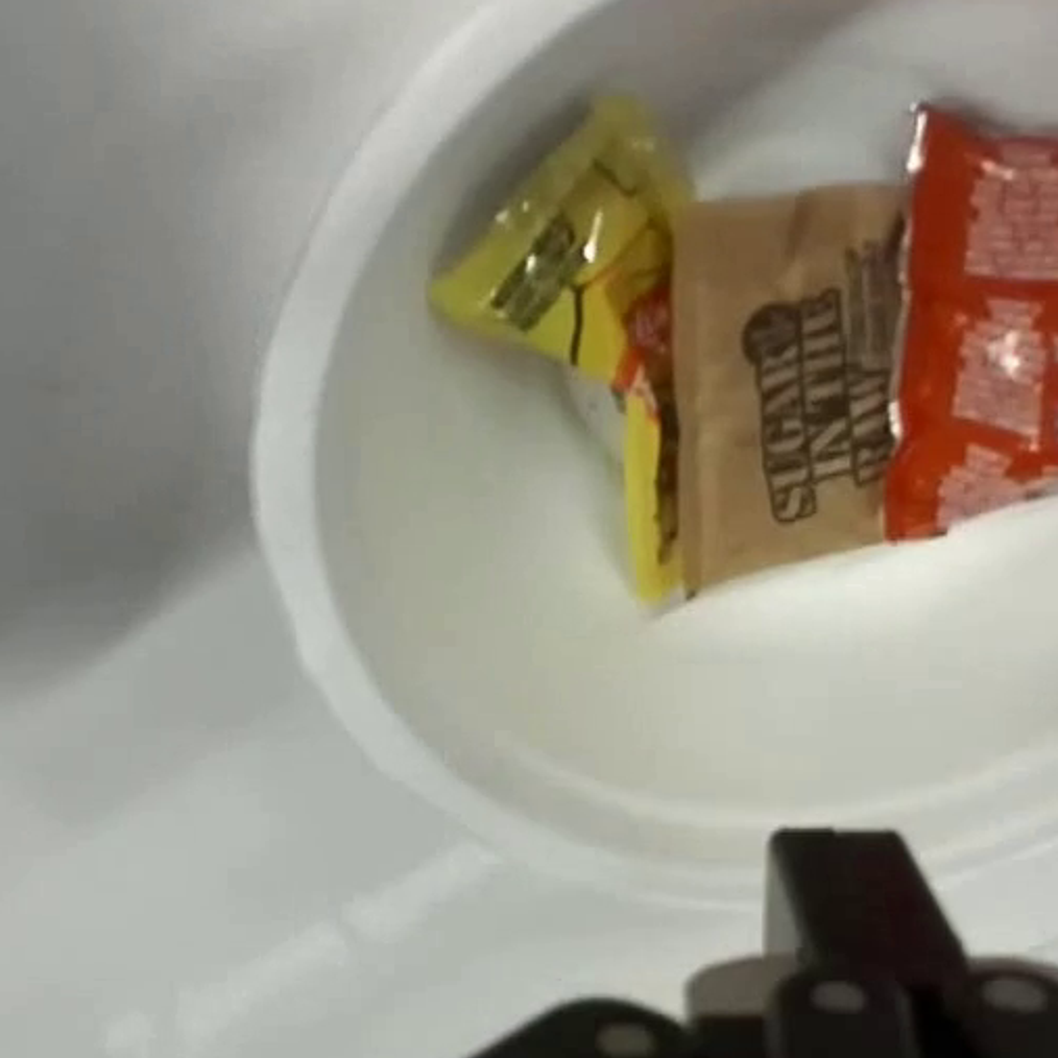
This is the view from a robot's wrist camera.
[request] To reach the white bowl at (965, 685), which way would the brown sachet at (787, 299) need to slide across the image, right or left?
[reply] Right
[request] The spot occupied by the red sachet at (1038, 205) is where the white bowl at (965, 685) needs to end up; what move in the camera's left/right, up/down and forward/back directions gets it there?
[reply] 0.0 centimeters right, 6.4 centimeters up, 3.7 centimeters back
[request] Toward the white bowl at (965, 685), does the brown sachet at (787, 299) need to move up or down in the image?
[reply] Down
